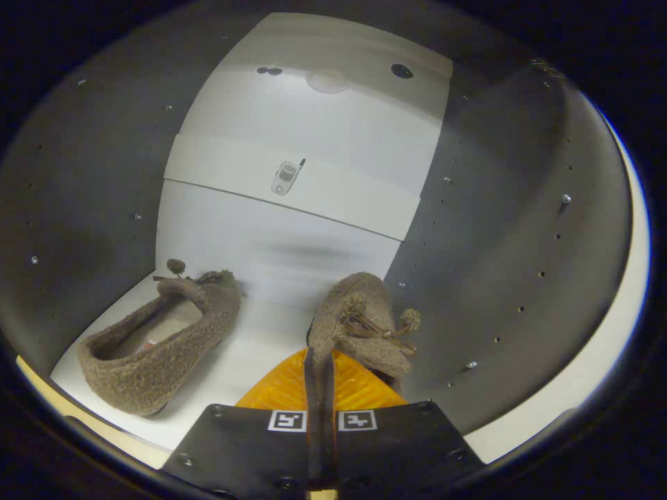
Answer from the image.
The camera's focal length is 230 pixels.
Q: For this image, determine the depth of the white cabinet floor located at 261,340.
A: about 23cm
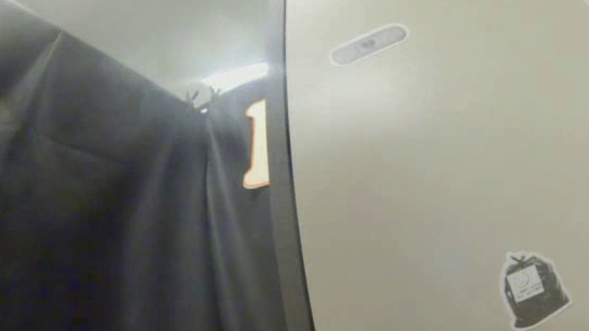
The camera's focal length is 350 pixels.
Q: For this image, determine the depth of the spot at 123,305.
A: about 71cm
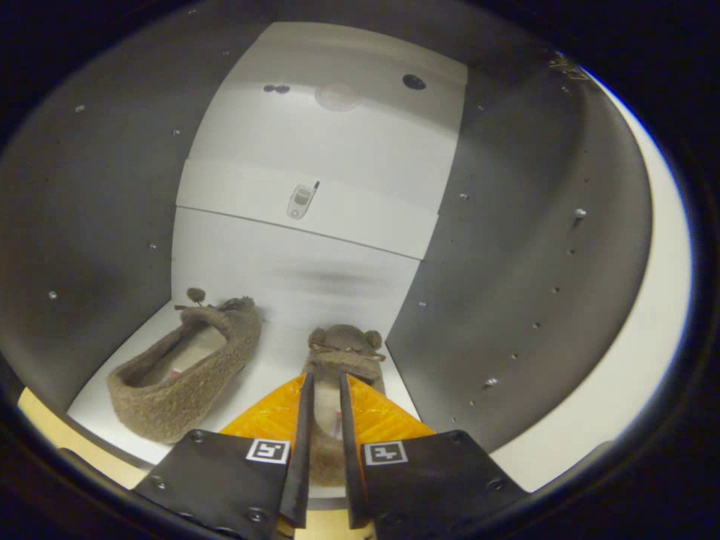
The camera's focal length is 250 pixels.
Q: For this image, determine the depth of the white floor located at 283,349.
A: about 28cm
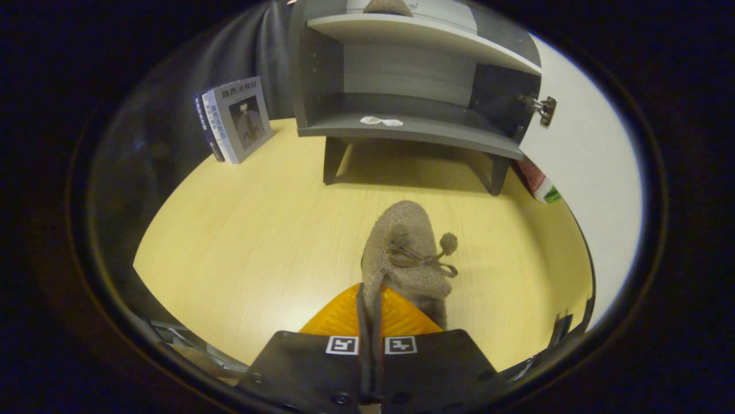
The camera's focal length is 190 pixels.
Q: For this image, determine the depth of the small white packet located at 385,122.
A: about 24cm
